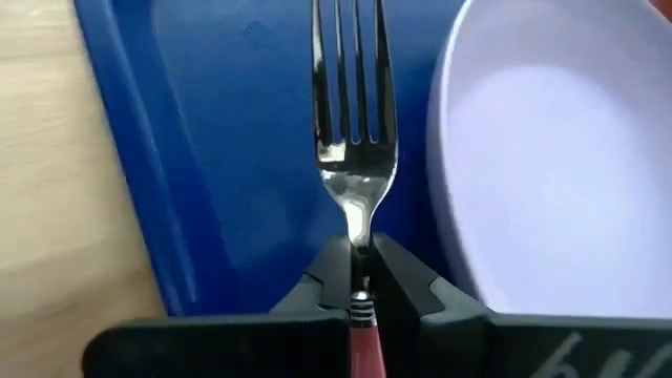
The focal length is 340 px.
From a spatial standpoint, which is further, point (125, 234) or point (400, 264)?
point (125, 234)

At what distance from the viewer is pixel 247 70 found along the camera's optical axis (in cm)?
13.7

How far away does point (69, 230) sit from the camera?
0.355 ft

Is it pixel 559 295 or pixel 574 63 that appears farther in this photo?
pixel 574 63

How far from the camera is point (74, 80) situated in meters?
0.118

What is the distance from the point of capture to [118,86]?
116 mm

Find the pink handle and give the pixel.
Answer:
(365, 353)

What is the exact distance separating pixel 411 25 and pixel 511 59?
0.059 meters

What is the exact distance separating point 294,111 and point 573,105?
6.70 inches

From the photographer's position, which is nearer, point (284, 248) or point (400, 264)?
point (400, 264)

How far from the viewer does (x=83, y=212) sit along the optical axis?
11.1 centimetres

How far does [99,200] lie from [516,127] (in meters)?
0.190

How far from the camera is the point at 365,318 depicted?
0.093m

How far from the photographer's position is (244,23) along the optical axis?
0.140 m

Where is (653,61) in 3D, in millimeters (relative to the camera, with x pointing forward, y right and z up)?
(207, 193, 80)

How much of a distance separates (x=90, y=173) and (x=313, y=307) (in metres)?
0.099

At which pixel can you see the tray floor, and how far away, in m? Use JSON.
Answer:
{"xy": [230, 158], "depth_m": 0.127}

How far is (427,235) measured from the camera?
0.504 feet

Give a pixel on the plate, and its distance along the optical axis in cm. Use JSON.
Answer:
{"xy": [566, 158], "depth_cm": 19.0}

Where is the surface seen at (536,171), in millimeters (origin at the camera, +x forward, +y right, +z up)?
(179, 105, 11)

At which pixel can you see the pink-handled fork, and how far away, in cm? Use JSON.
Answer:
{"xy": [359, 166], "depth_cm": 10.7}
